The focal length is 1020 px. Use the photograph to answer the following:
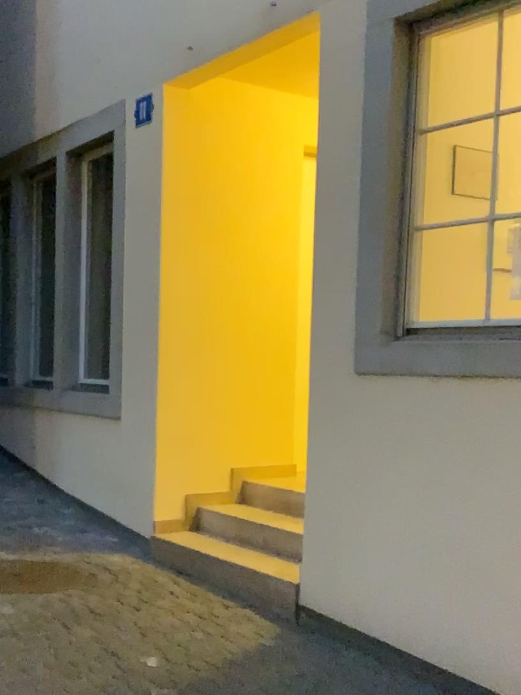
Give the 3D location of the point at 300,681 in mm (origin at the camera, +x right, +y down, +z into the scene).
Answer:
(147, 1226, 3683)

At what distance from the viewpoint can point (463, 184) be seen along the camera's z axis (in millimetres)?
4673

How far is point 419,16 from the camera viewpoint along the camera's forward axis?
4.06m

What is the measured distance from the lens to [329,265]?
13.9 ft

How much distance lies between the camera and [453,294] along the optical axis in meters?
4.49

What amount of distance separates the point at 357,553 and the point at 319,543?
0.92 ft

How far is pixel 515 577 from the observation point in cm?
354

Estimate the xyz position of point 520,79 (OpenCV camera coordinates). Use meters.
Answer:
(1.22, -1.26, 4.97)

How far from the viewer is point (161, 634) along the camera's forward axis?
13.4ft

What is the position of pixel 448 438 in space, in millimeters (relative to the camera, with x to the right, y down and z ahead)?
(696, 337, 3805)

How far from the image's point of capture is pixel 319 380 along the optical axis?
433 centimetres

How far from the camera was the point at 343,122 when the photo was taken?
167 inches

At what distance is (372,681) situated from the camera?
3.74m
